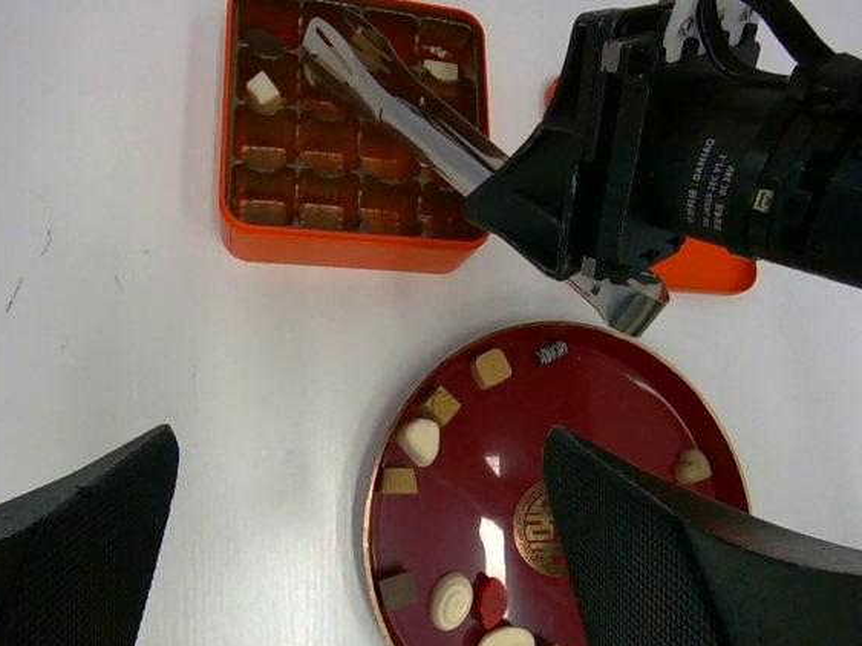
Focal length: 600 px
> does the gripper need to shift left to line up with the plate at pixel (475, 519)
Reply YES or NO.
NO.
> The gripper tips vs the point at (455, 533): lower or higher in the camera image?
The gripper tips are higher in the camera image.
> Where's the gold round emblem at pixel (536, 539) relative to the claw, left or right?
Going by the photo, right.
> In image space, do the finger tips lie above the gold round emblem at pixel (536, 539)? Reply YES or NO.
YES.
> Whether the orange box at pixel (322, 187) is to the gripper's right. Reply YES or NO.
NO.
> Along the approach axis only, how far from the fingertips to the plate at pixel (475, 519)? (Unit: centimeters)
Roughly 11.0 centimeters ahead of the tips.
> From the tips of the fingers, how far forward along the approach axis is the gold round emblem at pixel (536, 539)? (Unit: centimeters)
The gold round emblem at pixel (536, 539): 10.2 centimeters.
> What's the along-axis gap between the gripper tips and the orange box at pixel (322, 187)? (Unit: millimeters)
Around 290 millimeters forward.
